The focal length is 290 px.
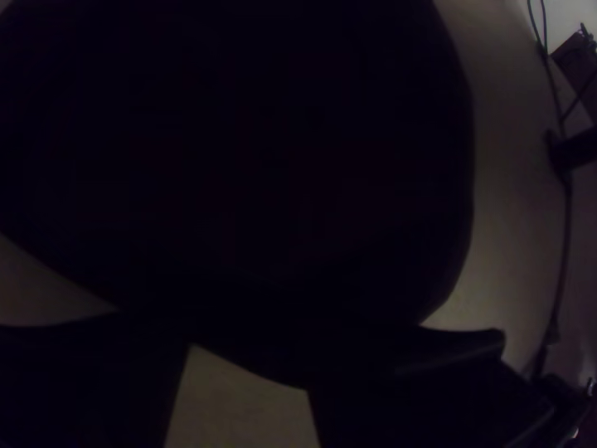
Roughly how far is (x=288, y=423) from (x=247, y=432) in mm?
20

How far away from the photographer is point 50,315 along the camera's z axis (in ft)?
0.318

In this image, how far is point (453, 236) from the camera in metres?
0.126

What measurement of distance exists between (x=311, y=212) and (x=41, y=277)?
0.135 meters

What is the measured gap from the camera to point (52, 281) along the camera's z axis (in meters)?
0.095

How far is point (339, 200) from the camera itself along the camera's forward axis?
11.5 cm

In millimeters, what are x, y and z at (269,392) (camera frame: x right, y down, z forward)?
(-10, 77, 114)

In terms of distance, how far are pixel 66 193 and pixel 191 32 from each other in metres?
0.102

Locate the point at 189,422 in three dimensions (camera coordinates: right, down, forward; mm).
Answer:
(-47, 95, 104)

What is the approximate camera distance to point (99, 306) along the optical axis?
8.9 centimetres

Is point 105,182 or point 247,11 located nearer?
point 105,182

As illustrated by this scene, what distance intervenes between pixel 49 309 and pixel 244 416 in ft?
0.365

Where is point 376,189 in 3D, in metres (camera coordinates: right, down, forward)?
(0.034, -0.015, 0.120)

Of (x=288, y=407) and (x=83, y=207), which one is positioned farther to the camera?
(x=288, y=407)

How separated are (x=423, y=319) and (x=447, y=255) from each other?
32 mm

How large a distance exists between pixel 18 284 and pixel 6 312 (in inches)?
0.86

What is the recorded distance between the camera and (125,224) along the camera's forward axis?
9.6 centimetres

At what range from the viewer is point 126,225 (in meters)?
0.096

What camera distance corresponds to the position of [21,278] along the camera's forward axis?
96mm

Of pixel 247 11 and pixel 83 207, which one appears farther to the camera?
pixel 247 11

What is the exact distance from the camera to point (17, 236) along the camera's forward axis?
8.6cm
